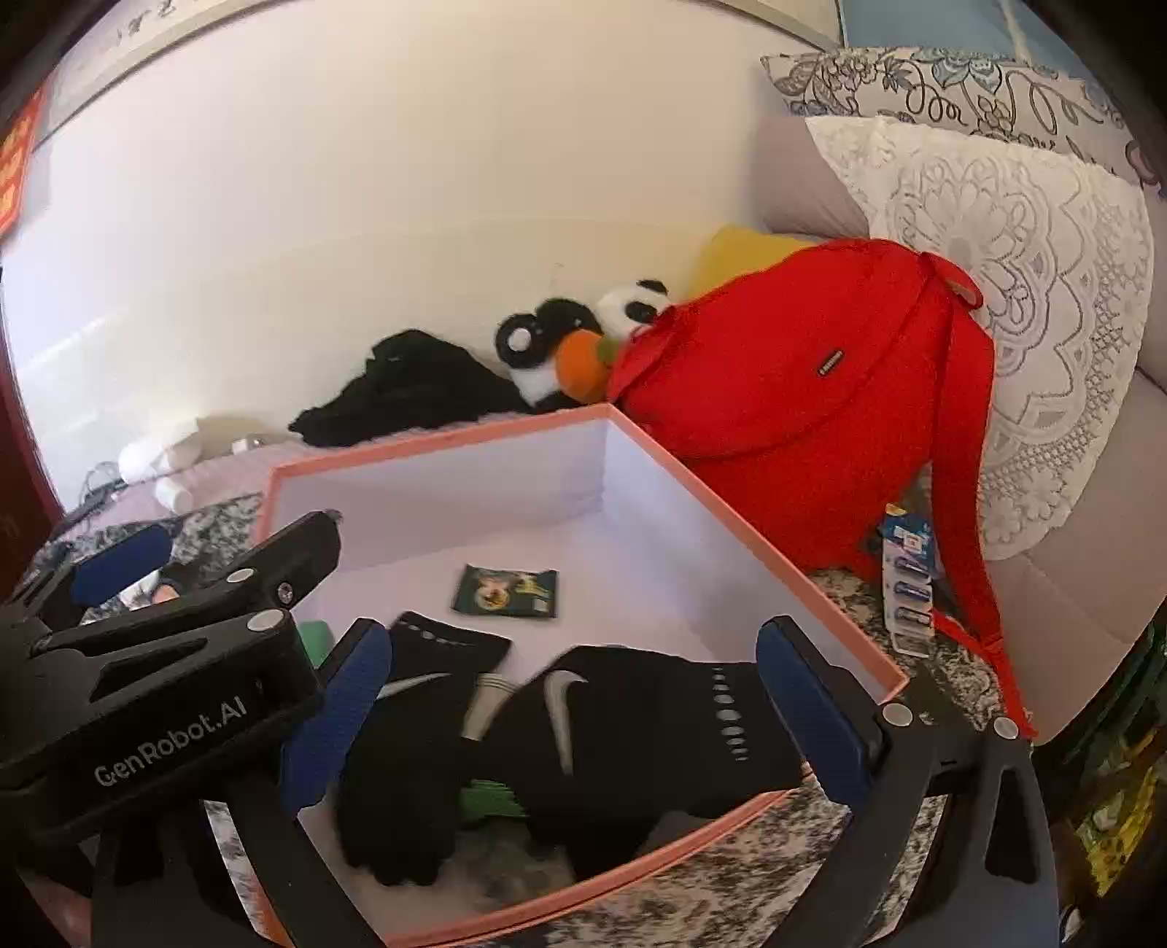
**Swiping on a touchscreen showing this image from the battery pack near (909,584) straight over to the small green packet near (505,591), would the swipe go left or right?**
left

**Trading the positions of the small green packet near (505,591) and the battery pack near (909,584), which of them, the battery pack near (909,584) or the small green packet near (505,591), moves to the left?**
the battery pack

